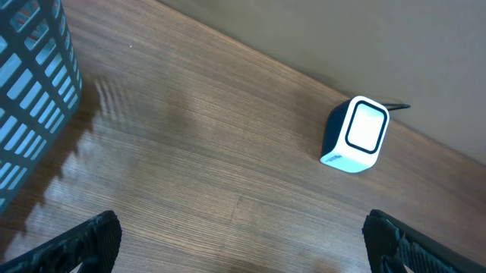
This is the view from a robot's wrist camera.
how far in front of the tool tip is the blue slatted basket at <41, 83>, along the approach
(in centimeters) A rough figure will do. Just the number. 16
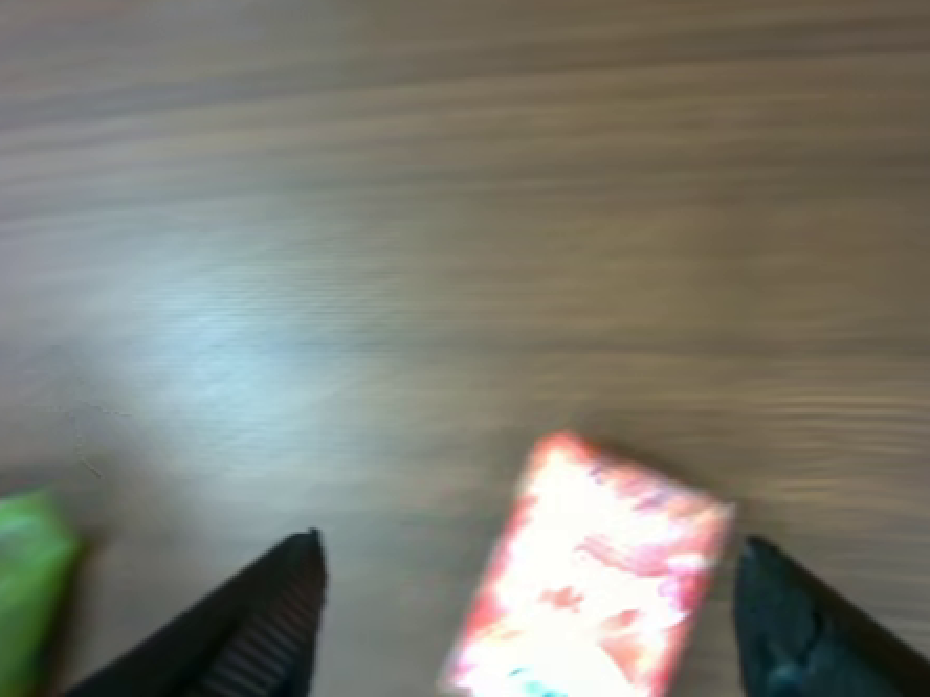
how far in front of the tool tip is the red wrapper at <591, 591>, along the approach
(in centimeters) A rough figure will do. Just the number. 6
